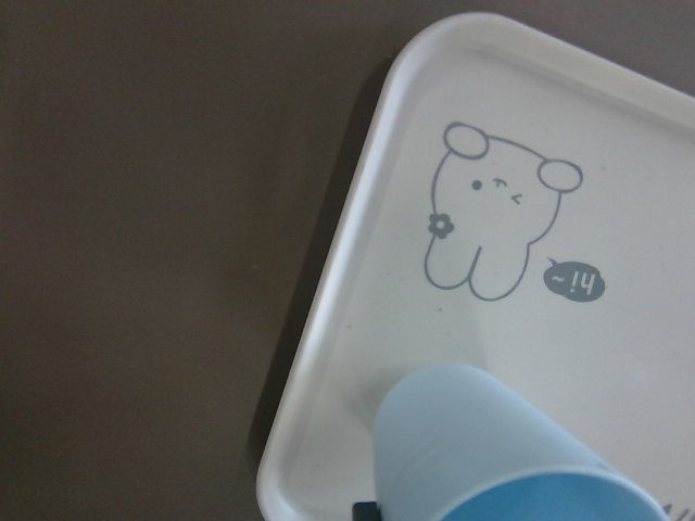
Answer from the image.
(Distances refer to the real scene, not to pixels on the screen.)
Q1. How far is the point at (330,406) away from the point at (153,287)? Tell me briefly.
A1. About 0.085 metres apart.

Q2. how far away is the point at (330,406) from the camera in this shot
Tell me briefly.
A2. About 0.209 metres.

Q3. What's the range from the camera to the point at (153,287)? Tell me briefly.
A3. I'd estimate 0.191 metres.

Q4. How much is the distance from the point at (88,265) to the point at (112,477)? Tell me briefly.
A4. Somewhere around 0.089 metres.

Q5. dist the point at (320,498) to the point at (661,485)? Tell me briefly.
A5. Estimated: 0.164 metres.

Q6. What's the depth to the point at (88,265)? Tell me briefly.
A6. The depth is 0.187 metres.

